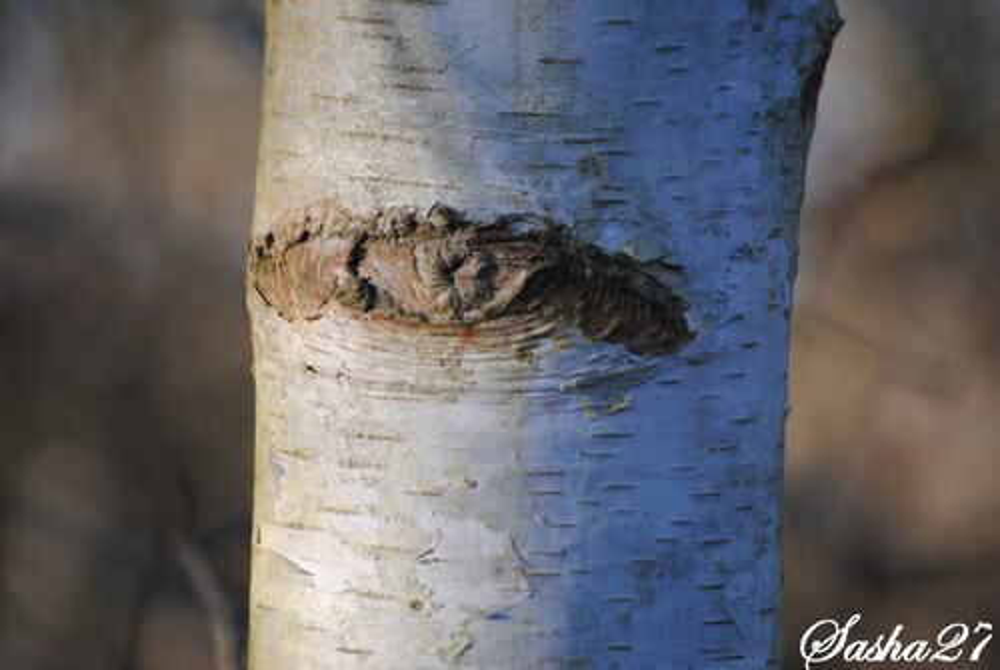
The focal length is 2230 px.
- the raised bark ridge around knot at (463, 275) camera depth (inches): 24.0
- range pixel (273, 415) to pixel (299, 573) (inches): 1.9
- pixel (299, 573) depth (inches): 25.5
